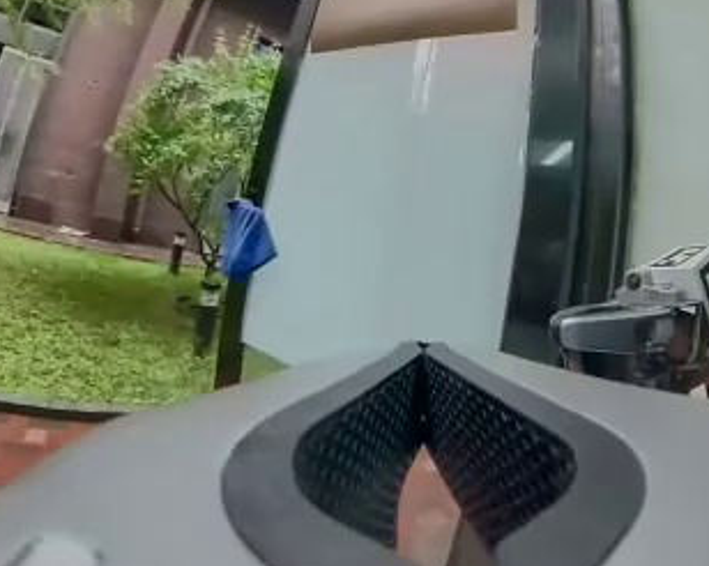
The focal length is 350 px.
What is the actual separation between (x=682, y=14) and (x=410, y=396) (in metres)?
0.769

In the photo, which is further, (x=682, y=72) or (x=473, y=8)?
(x=473, y=8)

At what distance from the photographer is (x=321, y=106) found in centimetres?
76.9

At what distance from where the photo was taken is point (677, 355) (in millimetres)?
236

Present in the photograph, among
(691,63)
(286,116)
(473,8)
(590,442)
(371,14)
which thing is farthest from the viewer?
(286,116)

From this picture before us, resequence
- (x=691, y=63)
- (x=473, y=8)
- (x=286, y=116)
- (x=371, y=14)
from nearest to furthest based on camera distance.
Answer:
(x=691, y=63) → (x=473, y=8) → (x=371, y=14) → (x=286, y=116)

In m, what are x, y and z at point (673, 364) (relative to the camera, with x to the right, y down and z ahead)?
(0.273, 0.092, 0.240)

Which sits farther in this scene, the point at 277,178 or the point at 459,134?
the point at 277,178

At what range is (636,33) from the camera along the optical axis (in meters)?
0.384

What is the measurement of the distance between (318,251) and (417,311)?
0.270 metres

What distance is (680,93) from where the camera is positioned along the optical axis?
365 mm

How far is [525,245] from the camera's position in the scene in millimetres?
511

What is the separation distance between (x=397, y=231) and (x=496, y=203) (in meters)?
0.202

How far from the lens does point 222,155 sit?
2.870m

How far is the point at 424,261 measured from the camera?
25.01 inches

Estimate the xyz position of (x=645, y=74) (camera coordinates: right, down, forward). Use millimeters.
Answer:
(501, -334, 393)

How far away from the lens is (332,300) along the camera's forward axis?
2.535 ft

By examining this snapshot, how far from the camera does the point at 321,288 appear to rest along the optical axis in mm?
790

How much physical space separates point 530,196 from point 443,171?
0.172 meters

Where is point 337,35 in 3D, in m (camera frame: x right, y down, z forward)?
(-0.064, -0.610, 0.728)

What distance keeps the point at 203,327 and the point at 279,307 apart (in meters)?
1.817

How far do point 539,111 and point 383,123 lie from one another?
32.4cm
